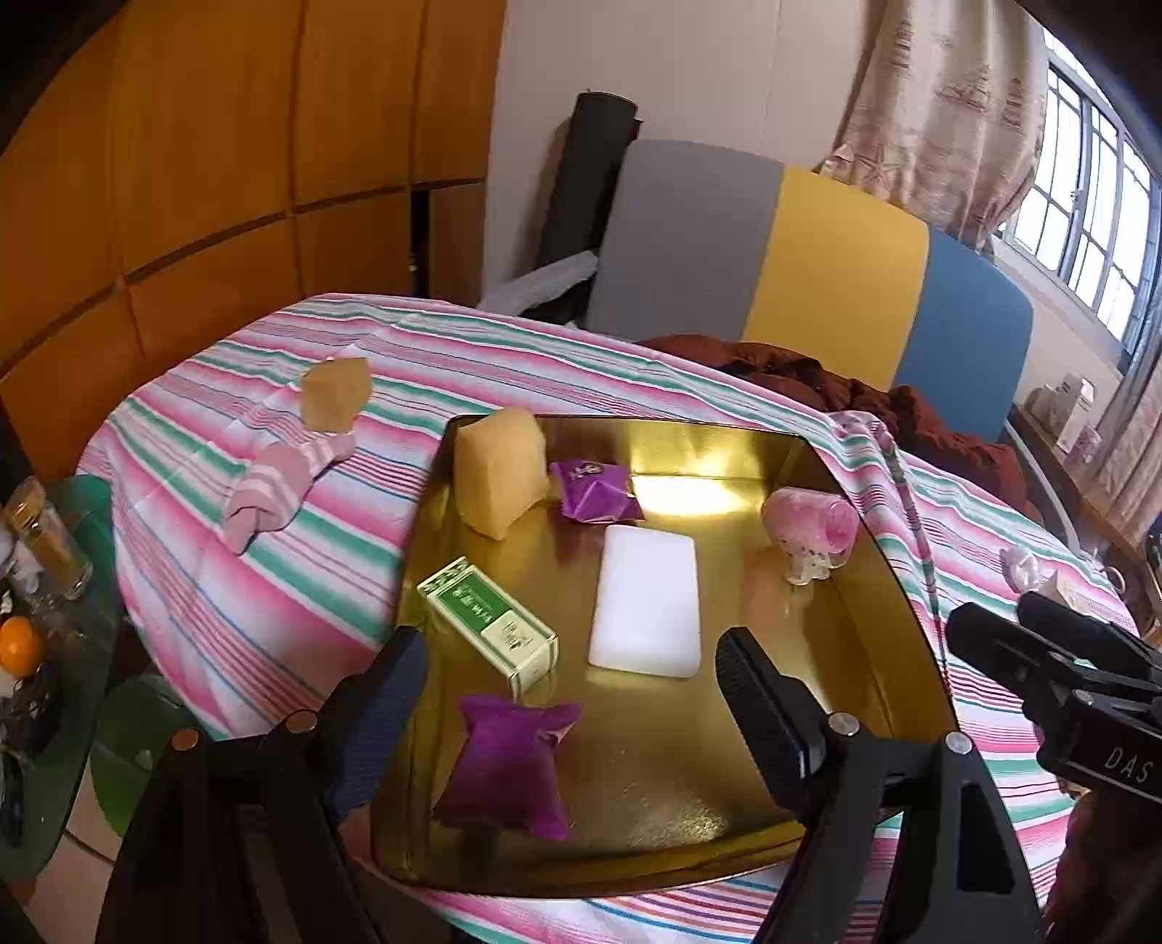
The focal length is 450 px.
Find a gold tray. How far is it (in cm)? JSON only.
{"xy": [858, 632], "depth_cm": 24.3}
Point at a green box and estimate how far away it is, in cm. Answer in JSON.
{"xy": [489, 625], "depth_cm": 20.1}
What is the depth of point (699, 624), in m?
0.250
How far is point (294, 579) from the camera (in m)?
0.242
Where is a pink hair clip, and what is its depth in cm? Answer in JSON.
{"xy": [810, 523], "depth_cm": 24.3}
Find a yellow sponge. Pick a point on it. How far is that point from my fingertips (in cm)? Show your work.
Where the fingertips would meet: at (570, 624), depth ≈ 13.1 cm
Yellow sponge: at (500, 471), depth ≈ 26.9 cm
Forward = object depth − fingertip depth = 26.9 − 13.1 = 13.8 cm
Right of the fingertips ≈ -4.3 cm
Down from the fingertips ≈ -5.7 cm
Distance = √(forward² + right² + down²) = √(13.8² + (-4.3)² + (-5.7)²) = 15.5 cm
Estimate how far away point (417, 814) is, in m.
0.152
